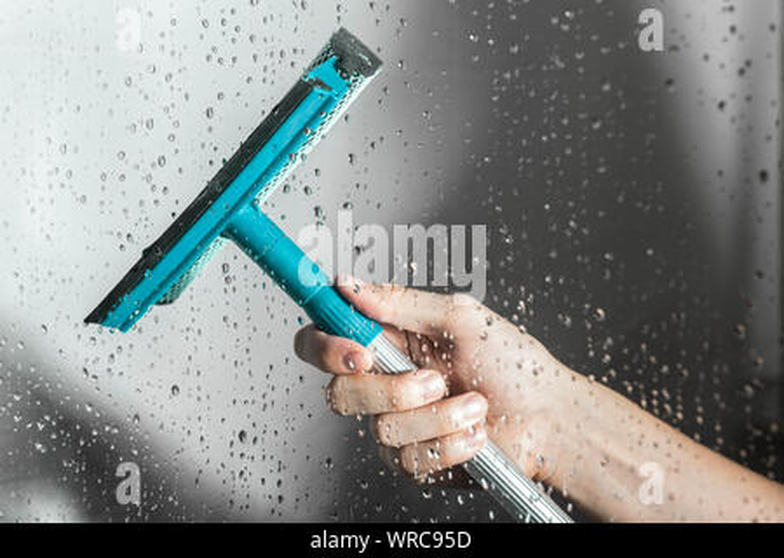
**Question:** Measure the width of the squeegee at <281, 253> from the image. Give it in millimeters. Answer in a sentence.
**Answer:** Edge to edge, the squeegee at <281, 253> spans 189 millimeters.

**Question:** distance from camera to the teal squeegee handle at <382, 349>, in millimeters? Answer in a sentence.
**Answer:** Relative to the camera, the teal squeegee handle at <382, 349> sits at a depth of 696 millimeters.

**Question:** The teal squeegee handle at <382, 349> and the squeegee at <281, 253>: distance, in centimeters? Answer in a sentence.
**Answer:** The Euclidean distance from the teal squeegee handle at <382, 349> to the squeegee at <281, 253> measures 7.7 centimeters.

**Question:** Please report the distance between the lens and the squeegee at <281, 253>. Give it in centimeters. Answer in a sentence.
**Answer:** The distance between the lens and the squeegee at <281, 253> is 67.0 centimeters.

